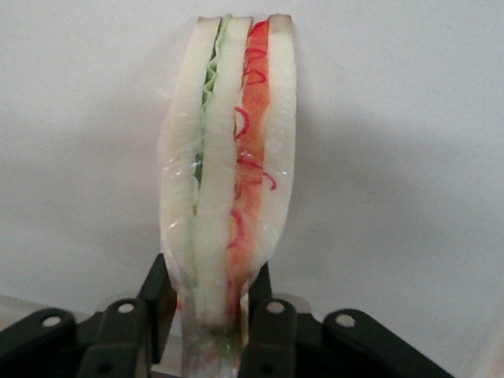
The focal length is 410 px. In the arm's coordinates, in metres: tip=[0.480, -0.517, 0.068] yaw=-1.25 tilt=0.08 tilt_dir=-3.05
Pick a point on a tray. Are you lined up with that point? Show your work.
Tray: at (56, 0)
Where the gripper would land: (213, 274)
Error right in the picture ≈ -0.080 m
Error up in the picture ≈ 0.112 m
Picture right, in the arm's axes = (cos(yaw), sin(yaw)) = (cos(-1.25), sin(-1.25)) = (0.315, -0.949)
Picture up, in the arm's axes = (-sin(yaw), cos(yaw)) = (0.949, 0.315)
Move = error right × picture right + error up × picture up = -0.080 × (0.315, -0.949) + 0.112 × (0.949, 0.315) = (0.081, 0.111) m
Target = tip + move = (0.480, -0.517) + (0.081, 0.111) = (0.561, -0.406) m
Distance to move = √(0.081² + 0.111²) = 0.137 m
Lined up (within 0.02 m)? 0.137 ≥ 0.02, so no
